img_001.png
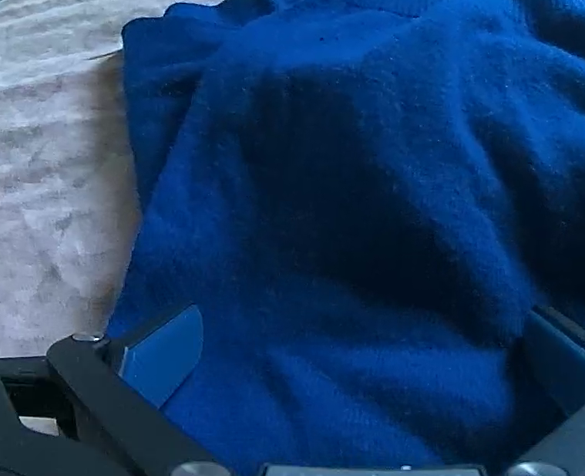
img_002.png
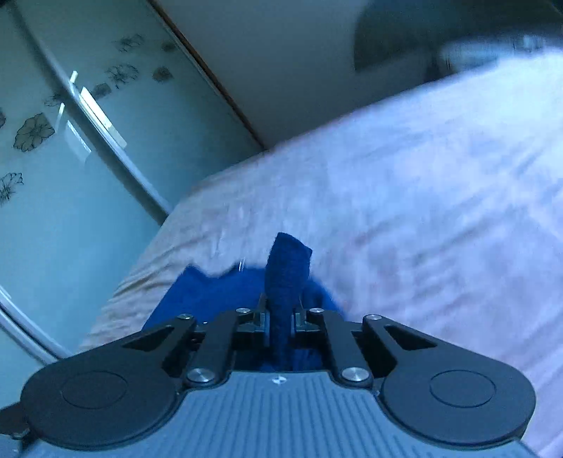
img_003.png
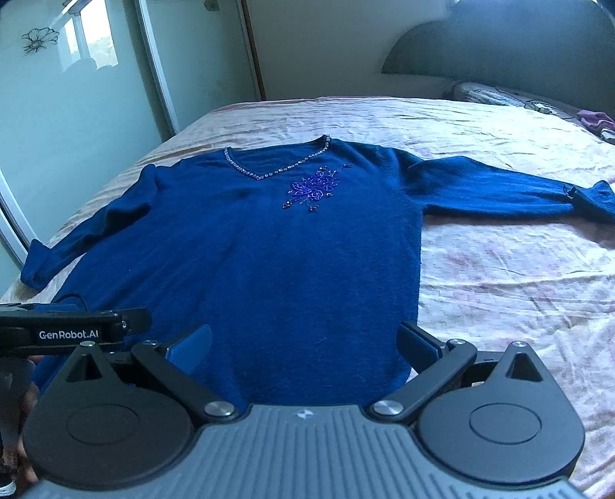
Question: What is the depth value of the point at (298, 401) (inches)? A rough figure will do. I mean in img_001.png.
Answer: 6

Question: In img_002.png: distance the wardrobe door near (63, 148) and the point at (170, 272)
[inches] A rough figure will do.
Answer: 31

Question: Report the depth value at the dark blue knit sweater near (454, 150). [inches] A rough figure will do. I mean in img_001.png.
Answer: 7

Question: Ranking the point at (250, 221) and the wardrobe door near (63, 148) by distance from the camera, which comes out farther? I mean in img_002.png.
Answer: wardrobe door near (63, 148)

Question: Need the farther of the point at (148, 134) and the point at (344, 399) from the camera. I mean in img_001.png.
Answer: point at (148, 134)

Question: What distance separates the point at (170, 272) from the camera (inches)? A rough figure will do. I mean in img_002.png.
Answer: 16

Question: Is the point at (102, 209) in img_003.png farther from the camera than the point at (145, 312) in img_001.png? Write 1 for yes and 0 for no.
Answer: 1

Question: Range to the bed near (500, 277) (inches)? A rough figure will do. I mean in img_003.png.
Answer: 8

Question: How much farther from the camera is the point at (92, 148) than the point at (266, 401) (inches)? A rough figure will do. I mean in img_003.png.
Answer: 21

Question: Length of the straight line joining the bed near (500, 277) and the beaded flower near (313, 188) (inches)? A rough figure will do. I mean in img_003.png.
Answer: 9

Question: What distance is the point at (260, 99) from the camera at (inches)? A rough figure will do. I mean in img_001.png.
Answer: 8

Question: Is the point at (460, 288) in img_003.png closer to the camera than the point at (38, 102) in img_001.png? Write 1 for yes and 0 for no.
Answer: 1

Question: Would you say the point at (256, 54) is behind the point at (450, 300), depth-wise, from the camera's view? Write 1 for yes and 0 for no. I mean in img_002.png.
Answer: 1

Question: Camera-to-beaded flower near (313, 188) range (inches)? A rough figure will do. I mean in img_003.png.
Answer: 14

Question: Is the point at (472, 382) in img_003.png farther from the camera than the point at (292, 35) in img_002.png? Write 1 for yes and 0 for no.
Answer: 0

